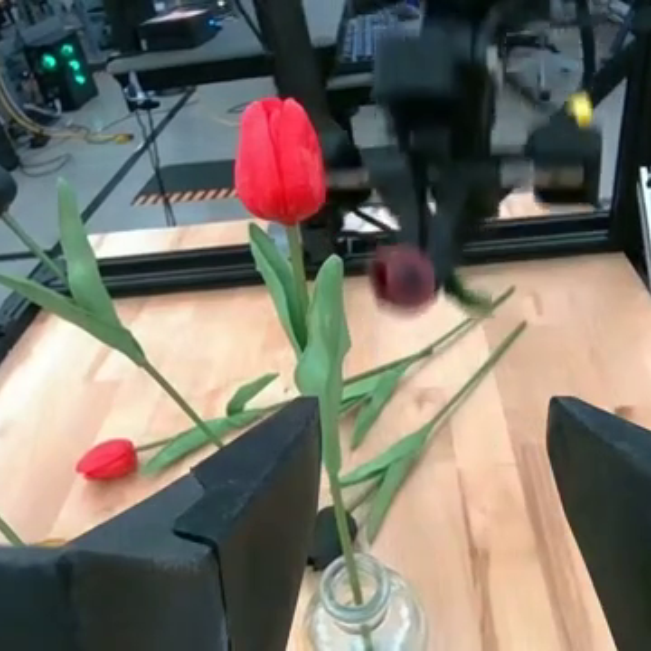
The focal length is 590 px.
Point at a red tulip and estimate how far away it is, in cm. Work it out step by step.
Pixel: (279, 161)
Edges: (280, 98), (280, 221)
Size in pixels = 221 − 98 = 123 px
Physical size ≈ 4.6 cm
Distance = focal length × physical size / size in pixels = 590 × 4.6 / 123 = 22.1 cm
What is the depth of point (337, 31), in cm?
118.7
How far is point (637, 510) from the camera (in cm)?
7.6
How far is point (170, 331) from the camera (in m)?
0.666
